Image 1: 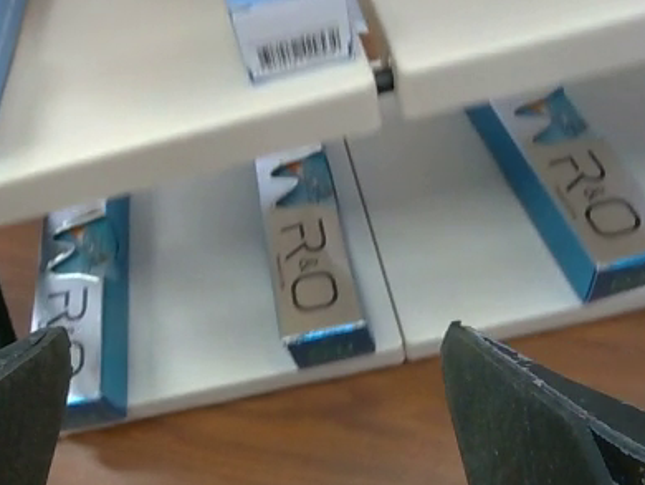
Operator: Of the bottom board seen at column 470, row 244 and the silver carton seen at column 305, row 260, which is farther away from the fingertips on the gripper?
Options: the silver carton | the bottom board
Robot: the bottom board
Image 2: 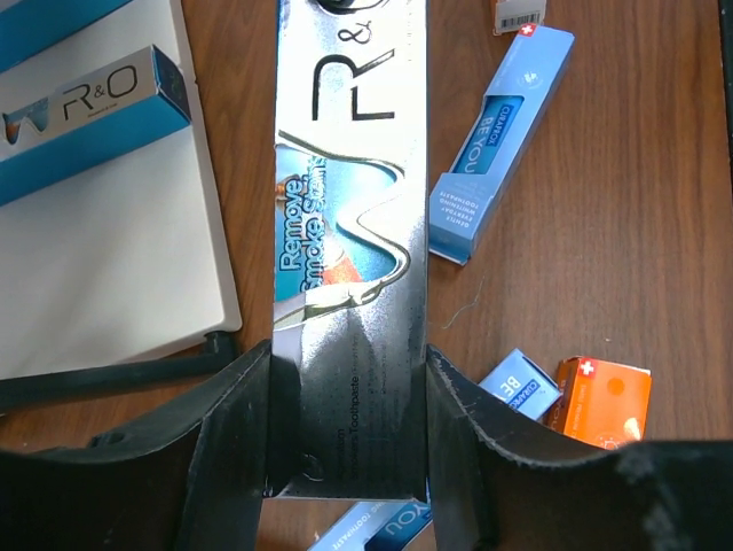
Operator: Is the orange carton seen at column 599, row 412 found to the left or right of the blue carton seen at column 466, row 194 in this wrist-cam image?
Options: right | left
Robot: right
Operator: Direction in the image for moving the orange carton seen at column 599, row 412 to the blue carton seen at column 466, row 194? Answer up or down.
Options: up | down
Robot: up
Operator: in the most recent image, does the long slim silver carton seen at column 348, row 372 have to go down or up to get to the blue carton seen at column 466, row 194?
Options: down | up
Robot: up
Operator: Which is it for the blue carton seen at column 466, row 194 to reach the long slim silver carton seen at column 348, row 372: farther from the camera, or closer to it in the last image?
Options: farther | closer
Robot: closer
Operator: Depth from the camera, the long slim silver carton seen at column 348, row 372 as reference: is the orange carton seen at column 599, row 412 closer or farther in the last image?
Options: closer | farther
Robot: farther
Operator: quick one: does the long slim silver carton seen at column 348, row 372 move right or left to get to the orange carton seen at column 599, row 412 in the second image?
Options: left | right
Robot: right
